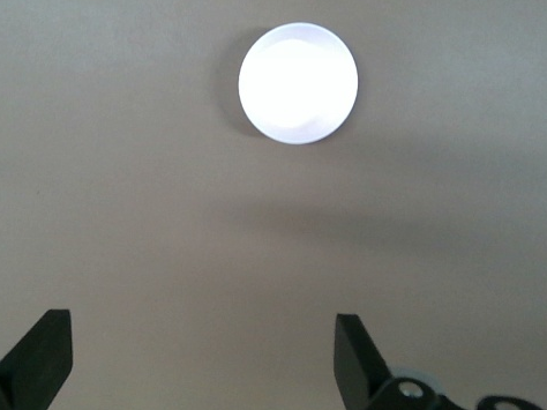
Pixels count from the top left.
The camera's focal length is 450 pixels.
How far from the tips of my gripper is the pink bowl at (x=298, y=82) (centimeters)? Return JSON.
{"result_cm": 36}
